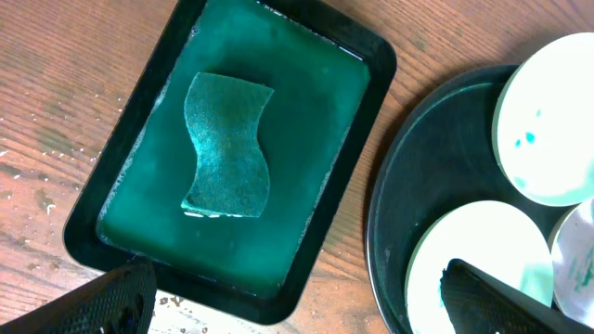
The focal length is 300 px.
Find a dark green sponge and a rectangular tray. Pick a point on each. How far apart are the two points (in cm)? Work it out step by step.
Dark green sponge: at (225, 100), depth ≈ 25.9 cm
Rectangular tray: at (264, 311), depth ≈ 27.7 cm
Offset in the image plane ≈ 19.2 cm
Depth offset = 27.7 - 25.9 = 1.8 cm
Distance = √(offset in the image plane² + depth offset²) = √(19.2² + 1.8²) = 19.3 cm
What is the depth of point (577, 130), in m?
0.35
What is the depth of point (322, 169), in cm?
29.7
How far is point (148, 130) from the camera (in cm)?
26.0
